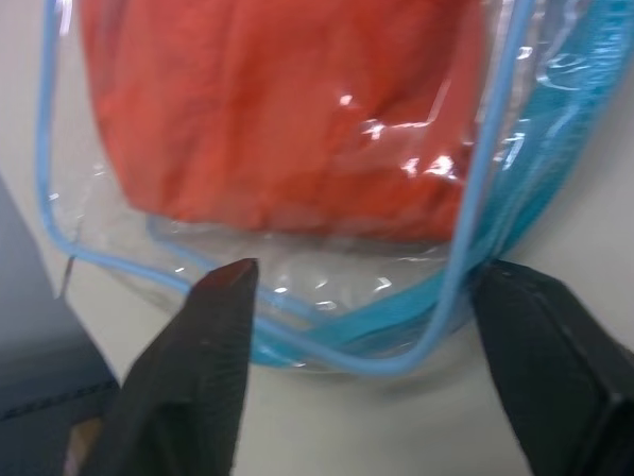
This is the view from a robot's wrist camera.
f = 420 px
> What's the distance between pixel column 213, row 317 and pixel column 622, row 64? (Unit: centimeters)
8.5 centimetres
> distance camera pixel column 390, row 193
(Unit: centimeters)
9.5 centimetres
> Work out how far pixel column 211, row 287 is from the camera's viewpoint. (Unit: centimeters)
8.1 centimetres
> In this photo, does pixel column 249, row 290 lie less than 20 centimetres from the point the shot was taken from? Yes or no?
yes
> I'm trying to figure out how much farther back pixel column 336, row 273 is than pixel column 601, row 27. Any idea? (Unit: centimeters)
5.1 centimetres
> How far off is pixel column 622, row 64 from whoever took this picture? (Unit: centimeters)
7.5 centimetres
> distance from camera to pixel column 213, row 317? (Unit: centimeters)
7.1 centimetres
